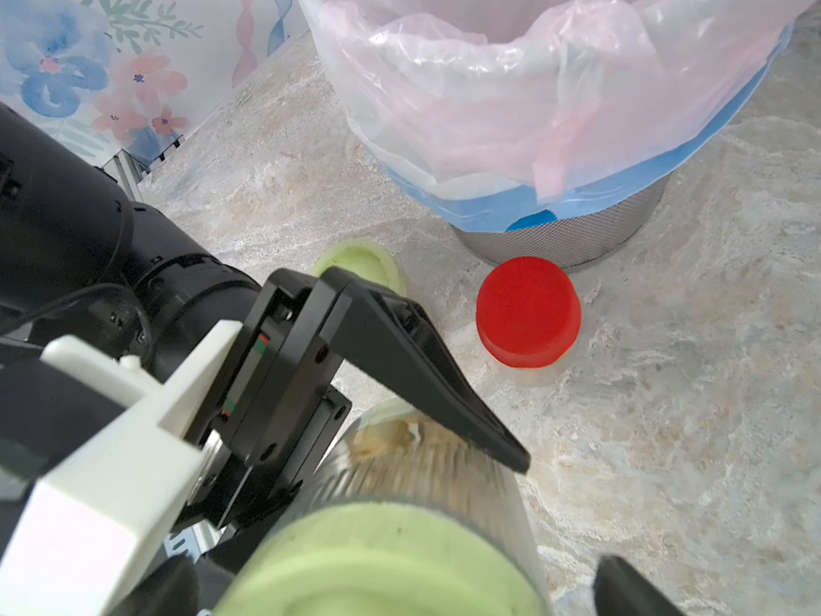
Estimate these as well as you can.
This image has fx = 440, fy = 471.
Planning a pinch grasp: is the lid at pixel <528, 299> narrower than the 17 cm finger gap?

Yep

